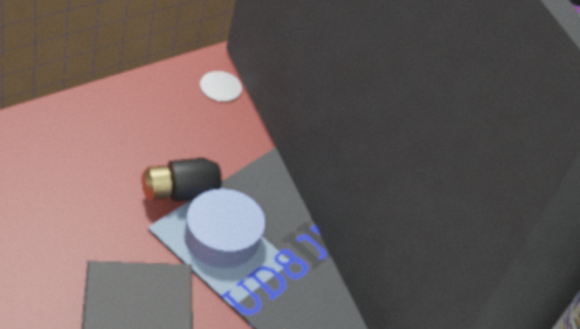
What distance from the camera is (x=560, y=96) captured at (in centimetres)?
31.1

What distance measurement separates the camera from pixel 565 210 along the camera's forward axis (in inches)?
13.29

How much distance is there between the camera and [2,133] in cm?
51.9

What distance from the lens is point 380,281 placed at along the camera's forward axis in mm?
455

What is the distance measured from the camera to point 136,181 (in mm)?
515

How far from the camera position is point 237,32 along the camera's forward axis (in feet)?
1.873

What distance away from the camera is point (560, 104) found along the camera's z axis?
31.2 cm
